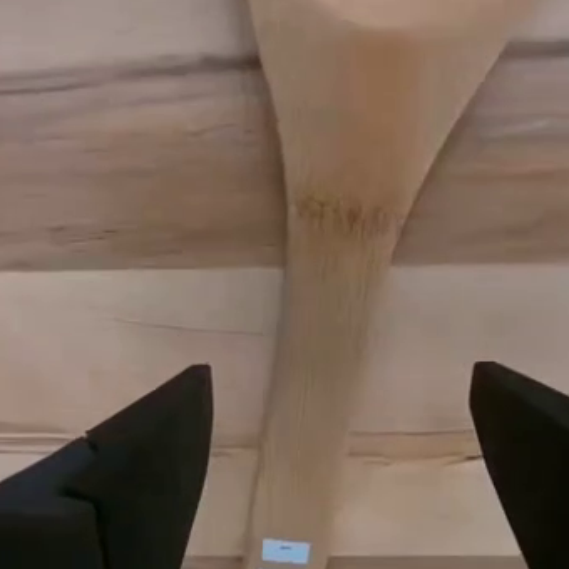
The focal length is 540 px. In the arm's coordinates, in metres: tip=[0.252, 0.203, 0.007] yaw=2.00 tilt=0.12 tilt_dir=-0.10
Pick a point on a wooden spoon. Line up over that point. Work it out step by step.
Wooden spoon: pixel (330, 307)
Going straight down, the gripper lands at: (349, 328)
Offset right in the image ≈ -0.005 m
Offset up in the image ≈ 0.006 m
Image right, in the arm's axes = (cos(yaw), sin(yaw)) = (cos(2.00), sin(2.00)) = (-0.416, 0.909)
Image up, in the arm's axes = (-sin(yaw), cos(yaw)) = (-0.909, -0.416)
Move = offset right × image right + offset up × image up = -0.005 × (-0.416, 0.909) + 0.006 × (-0.909, -0.416) = (-0.003, -0.007) m
Goal = tip + move = (0.252, 0.203) + (-0.003, -0.007) = (0.249, 0.196) m
Distance to move = √((-0.003)² + (-0.007)²) = 0.008 m
Lined up to begin with (within 0.02 m)? 0.008 < 0.02, so yes
